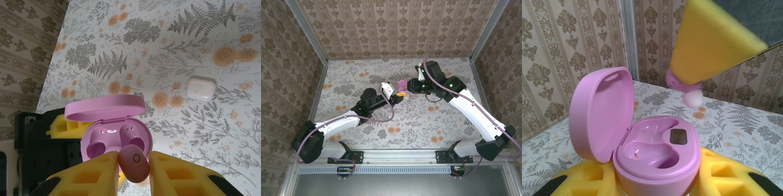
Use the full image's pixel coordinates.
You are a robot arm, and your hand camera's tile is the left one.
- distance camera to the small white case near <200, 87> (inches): 13.4
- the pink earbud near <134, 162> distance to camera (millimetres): 87
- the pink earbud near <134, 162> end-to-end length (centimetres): 2.1
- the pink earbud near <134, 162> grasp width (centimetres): 1.5
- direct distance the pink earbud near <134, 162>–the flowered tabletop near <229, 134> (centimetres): 30.5
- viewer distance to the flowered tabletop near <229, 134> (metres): 0.318
